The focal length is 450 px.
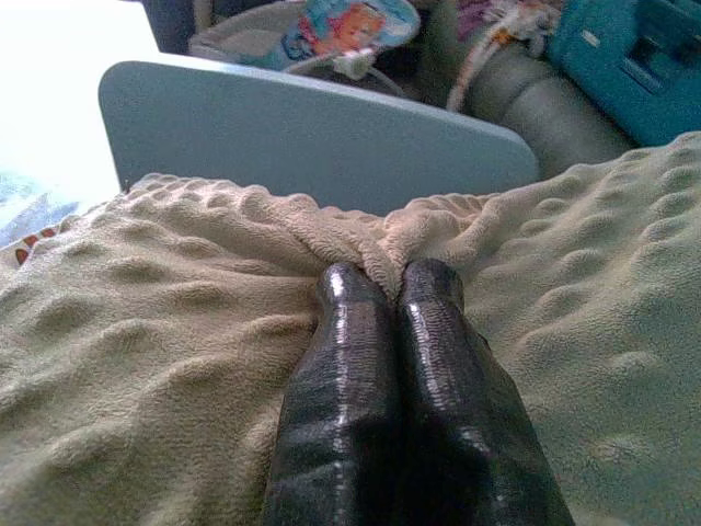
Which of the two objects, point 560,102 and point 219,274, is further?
point 560,102

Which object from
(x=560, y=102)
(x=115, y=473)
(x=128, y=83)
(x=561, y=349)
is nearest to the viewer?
(x=115, y=473)

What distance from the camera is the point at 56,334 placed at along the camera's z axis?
8.9 cm

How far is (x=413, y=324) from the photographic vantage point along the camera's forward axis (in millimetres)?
73

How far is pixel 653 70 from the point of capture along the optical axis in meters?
0.76

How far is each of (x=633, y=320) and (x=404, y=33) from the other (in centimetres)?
129.7

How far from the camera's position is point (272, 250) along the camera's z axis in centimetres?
12.1

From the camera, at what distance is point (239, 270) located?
0.397ft

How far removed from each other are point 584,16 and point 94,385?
1.09m

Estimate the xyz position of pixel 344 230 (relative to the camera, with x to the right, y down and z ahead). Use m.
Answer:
(-0.003, -0.008, 0.113)

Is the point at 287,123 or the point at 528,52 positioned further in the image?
the point at 528,52

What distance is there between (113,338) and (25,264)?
0.131 ft

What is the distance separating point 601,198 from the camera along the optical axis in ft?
0.46

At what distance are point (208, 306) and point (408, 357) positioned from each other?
0.05 metres

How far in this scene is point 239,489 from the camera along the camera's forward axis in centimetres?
6.8

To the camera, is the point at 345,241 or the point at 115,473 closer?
the point at 115,473

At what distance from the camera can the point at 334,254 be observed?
109mm

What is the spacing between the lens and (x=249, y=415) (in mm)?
78

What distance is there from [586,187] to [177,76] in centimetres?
26.2

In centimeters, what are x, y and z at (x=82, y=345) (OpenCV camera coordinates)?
(-5.2, 1.5, 8.4)

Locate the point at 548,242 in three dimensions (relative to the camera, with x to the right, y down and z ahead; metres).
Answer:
(0.055, -0.006, 0.128)

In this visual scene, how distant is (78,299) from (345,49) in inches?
50.87

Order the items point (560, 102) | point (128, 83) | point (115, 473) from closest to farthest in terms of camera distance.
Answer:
point (115, 473) < point (128, 83) < point (560, 102)
